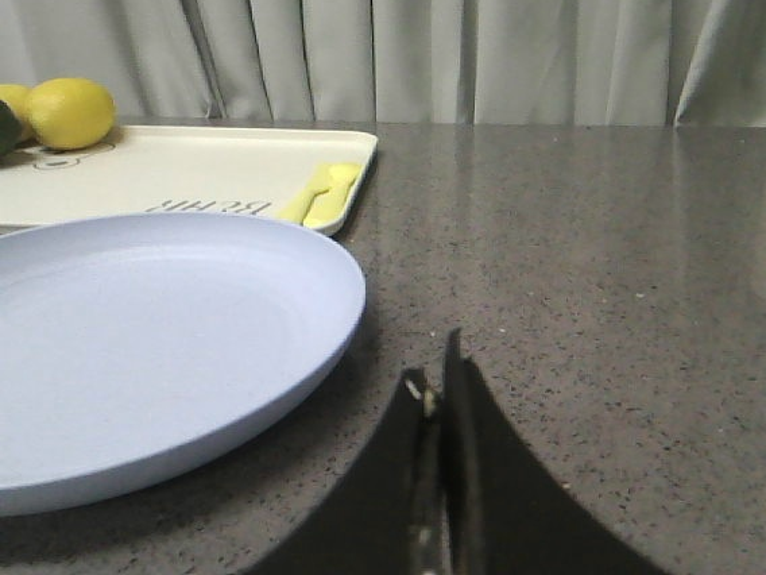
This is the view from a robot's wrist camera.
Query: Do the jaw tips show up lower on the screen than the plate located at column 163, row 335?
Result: yes
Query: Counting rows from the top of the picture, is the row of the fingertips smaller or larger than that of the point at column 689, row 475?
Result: smaller
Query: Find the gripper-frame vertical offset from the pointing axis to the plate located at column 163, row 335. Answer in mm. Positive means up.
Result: -88
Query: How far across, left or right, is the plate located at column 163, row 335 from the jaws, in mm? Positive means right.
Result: -132
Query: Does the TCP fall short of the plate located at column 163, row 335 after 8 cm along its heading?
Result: yes
